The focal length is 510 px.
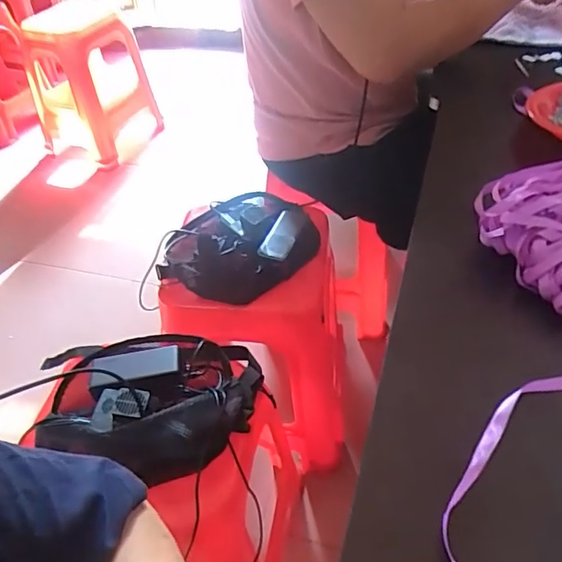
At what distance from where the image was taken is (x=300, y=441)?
1049 mm

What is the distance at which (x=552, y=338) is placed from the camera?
441 millimetres

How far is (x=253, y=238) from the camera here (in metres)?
0.916

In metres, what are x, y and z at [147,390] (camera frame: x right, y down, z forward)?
(-0.184, 0.151, 0.687)

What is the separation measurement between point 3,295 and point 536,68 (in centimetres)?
167.0

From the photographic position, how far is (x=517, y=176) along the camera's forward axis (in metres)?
0.507

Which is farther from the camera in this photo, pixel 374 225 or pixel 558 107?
pixel 374 225

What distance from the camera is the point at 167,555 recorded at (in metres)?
0.325

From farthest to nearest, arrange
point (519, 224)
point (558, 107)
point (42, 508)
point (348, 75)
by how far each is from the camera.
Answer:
point (348, 75), point (558, 107), point (519, 224), point (42, 508)

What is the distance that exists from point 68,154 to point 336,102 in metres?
1.757

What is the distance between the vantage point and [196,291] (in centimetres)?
88.4

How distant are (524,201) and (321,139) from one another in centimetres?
58.9

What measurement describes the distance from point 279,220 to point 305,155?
0.600 feet

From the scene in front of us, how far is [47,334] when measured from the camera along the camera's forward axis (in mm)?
1630

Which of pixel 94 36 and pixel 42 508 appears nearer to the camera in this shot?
pixel 42 508

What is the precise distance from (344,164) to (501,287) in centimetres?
59.8

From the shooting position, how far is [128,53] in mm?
2564

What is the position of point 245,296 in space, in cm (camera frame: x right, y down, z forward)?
(-6.2, 2.7, 87.5)

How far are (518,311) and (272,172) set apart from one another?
72.6 cm

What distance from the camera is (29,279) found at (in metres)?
1.762

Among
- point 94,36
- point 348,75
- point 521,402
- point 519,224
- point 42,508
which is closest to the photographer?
point 42,508

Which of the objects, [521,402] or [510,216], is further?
[510,216]

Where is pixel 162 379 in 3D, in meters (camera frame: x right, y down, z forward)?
(-0.165, 0.137, 0.692)
